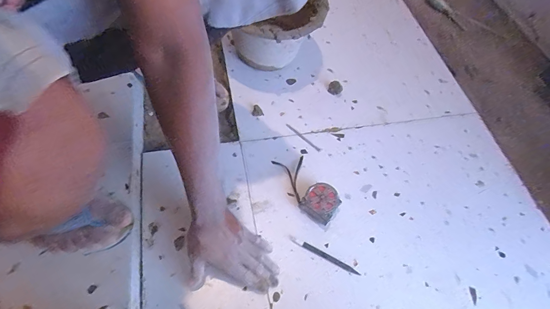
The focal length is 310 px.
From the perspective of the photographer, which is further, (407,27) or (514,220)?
(407,27)

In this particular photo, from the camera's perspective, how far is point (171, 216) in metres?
0.583

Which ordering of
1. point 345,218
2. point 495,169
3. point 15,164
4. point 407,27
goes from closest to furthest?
1. point 15,164
2. point 345,218
3. point 495,169
4. point 407,27

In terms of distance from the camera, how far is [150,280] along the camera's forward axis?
52.8 centimetres

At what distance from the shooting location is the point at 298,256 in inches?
22.35

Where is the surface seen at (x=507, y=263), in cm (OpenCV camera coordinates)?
(42.4, 19.9, 57.0)

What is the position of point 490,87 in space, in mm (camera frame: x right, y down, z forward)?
(595, -184, 862)

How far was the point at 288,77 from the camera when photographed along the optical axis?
805mm

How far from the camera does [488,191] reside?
650mm

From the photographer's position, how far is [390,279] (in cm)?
55.4

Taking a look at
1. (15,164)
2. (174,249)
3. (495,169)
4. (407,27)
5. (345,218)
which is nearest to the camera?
(15,164)

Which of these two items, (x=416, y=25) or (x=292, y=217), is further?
(x=416, y=25)

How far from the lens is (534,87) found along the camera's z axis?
27.10 inches

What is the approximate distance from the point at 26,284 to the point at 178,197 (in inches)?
10.06

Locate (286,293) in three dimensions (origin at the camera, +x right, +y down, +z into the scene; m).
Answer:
(0.020, 0.238, 0.536)

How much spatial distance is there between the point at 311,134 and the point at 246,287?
0.348m

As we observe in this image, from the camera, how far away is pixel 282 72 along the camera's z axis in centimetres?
81.6

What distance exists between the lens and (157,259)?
54.5 centimetres

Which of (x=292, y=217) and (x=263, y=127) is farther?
(x=263, y=127)

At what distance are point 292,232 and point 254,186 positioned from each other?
0.390 feet

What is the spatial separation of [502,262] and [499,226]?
0.070 meters

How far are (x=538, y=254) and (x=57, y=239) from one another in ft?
2.687

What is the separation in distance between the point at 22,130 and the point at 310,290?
0.494 metres
